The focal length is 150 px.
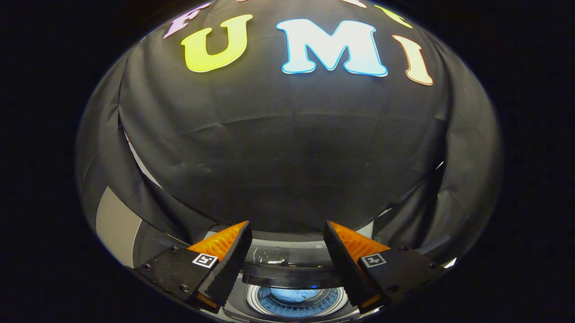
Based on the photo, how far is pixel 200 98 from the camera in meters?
0.436

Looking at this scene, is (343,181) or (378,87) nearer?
(378,87)

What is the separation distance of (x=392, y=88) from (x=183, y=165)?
99.0cm

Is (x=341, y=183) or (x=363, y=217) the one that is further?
(x=363, y=217)

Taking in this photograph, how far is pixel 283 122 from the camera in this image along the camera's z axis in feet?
1.662

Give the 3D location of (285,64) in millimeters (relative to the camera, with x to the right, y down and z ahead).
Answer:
(-20, -382, 362)

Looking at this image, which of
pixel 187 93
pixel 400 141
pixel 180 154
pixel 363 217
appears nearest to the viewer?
pixel 187 93

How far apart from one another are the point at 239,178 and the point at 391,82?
0.814 m

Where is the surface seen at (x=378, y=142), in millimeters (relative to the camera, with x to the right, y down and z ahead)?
(345, -116, 508)

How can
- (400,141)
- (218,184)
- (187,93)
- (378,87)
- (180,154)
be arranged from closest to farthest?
(378,87)
(187,93)
(400,141)
(180,154)
(218,184)

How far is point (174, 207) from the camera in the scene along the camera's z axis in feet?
2.130

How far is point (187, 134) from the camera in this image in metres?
0.523

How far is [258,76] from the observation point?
398mm

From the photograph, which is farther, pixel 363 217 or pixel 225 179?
pixel 363 217

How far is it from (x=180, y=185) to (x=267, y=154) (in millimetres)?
571

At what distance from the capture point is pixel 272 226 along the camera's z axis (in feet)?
3.269

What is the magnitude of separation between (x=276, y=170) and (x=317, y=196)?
28.2 centimetres

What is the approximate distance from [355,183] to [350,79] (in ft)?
1.754

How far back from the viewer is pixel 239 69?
375mm

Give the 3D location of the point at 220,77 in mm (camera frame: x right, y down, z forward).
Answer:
(-260, -377, 391)

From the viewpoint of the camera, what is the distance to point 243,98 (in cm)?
45.1

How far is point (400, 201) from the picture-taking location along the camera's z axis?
2.551ft

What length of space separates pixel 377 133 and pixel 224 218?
1.070 metres
